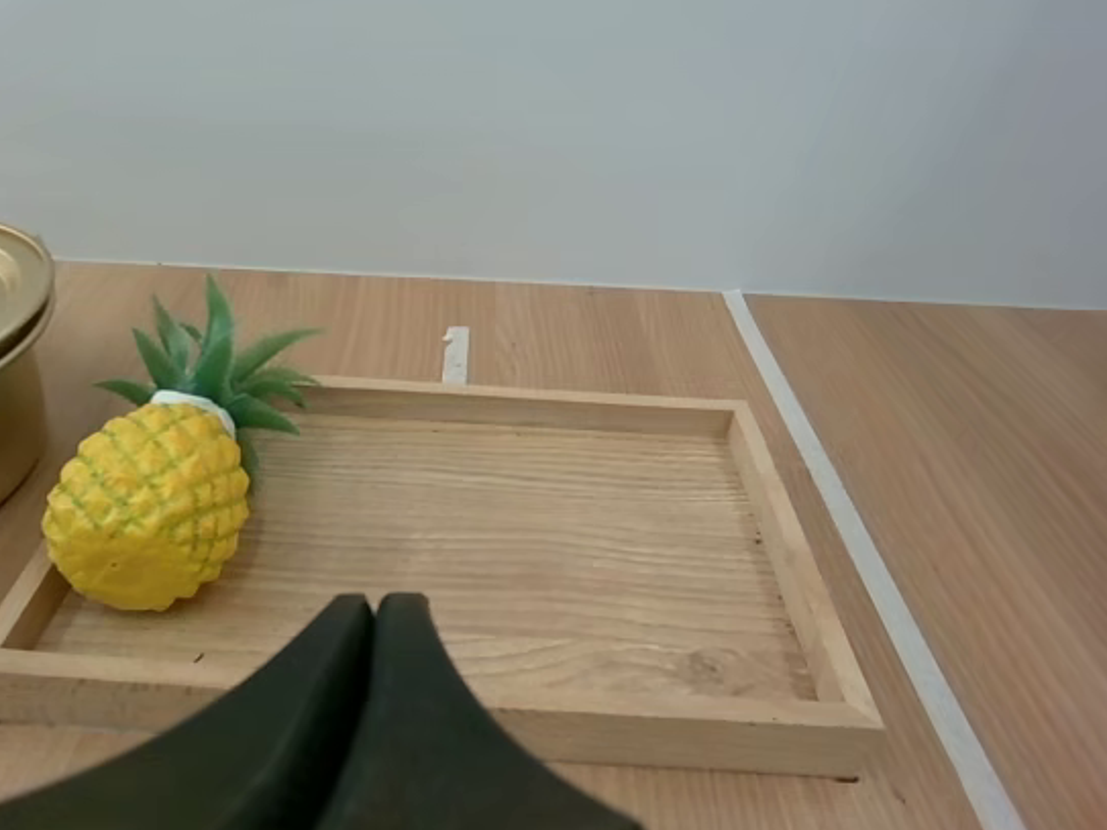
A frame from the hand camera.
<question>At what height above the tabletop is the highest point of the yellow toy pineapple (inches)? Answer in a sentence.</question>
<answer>Measured up from the tabletop, the highest point of the yellow toy pineapple is at 2.6 inches.</answer>
